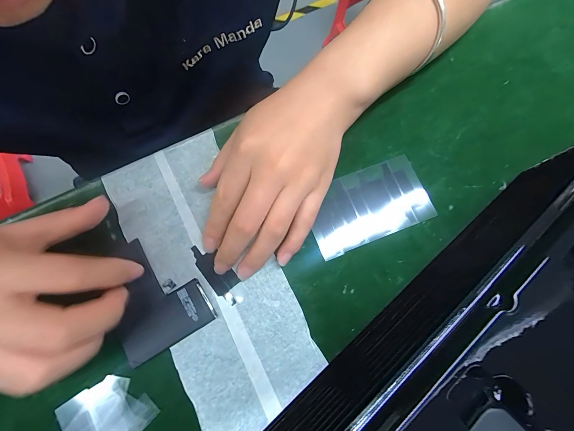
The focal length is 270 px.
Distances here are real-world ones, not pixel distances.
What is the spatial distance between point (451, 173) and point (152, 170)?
23.7cm

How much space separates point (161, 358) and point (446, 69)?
33.3cm

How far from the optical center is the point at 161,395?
17.8 cm

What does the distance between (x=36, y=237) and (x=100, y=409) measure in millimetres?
115

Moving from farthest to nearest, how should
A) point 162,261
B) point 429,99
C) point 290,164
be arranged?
point 429,99, point 162,261, point 290,164

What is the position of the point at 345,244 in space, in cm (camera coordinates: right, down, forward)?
(4.4, 2.2, 20.4)

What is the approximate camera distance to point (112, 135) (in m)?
0.257

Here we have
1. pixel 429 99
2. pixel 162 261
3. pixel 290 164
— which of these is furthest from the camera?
pixel 429 99

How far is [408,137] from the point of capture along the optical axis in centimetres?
22.9

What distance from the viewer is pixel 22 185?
88.1 centimetres

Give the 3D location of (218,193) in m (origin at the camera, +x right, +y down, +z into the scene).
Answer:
(-0.045, -0.015, 0.180)

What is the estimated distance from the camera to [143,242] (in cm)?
20.2

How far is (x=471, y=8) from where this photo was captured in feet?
0.728

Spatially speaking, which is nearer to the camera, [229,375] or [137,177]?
[229,375]

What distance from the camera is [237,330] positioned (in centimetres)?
18.9

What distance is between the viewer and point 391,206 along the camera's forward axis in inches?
8.38

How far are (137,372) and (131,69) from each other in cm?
22.4

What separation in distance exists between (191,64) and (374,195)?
0.186m

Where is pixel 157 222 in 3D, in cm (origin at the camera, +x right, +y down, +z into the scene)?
(-9.8, 0.5, 20.7)

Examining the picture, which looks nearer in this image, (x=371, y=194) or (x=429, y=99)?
(x=371, y=194)

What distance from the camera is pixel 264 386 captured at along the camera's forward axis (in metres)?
0.180

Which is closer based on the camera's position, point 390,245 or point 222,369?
point 222,369

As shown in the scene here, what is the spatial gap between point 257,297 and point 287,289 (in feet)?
0.073
